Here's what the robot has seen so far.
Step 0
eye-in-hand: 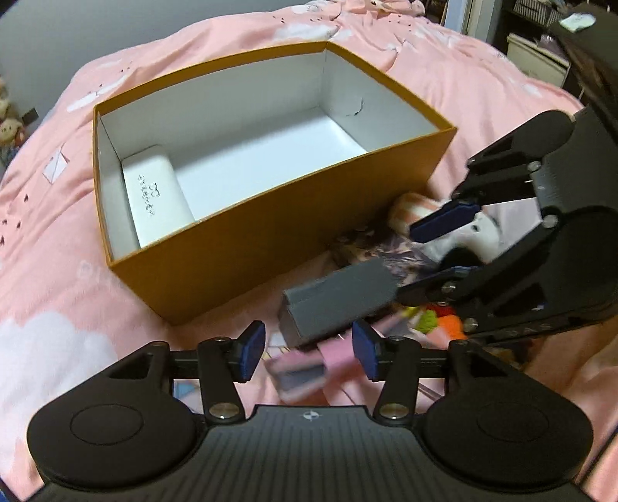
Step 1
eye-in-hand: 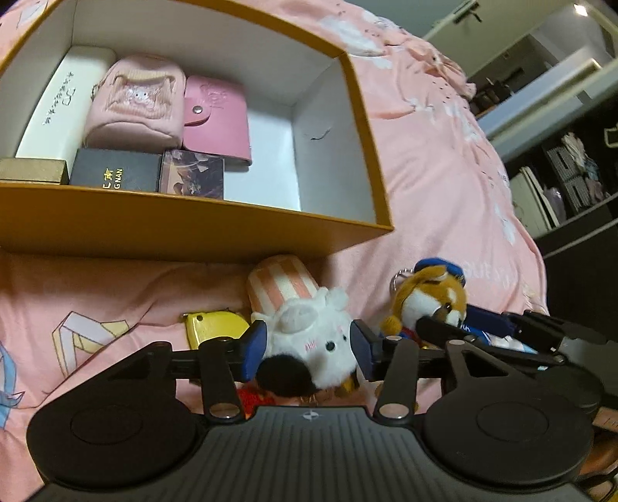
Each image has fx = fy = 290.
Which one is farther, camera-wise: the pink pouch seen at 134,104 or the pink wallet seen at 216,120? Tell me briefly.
The pink wallet.
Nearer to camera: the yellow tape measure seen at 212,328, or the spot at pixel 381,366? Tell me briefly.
The spot at pixel 381,366, by the look of it.
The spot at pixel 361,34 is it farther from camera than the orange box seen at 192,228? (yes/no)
Yes.
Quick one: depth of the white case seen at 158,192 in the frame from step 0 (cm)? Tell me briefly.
Estimated at 26 centimeters.
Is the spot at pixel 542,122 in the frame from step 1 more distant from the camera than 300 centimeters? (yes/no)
No.
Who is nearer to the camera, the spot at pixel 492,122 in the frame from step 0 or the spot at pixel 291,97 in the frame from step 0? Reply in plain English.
The spot at pixel 492,122 in the frame from step 0, I think.
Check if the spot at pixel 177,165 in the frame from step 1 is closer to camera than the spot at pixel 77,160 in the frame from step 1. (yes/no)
No.
